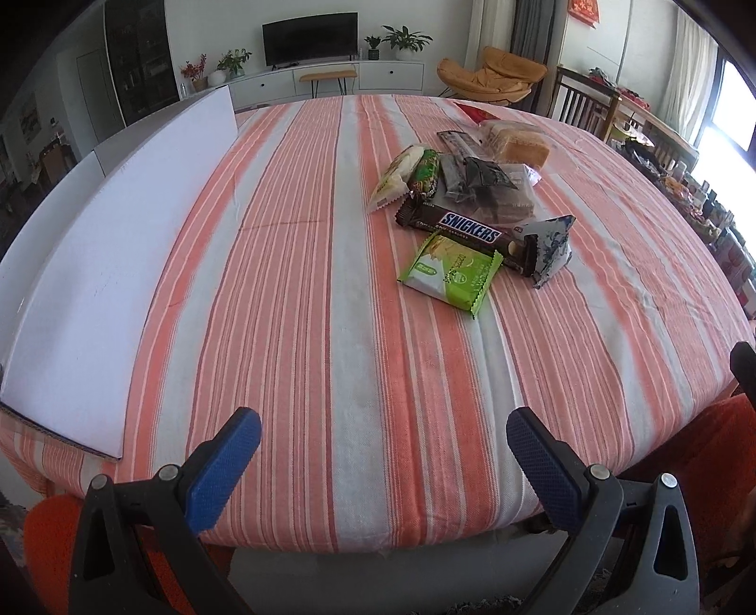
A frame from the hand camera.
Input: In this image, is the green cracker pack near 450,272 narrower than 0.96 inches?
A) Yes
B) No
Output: B) No
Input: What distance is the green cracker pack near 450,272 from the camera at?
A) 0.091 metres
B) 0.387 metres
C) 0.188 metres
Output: C) 0.188 metres
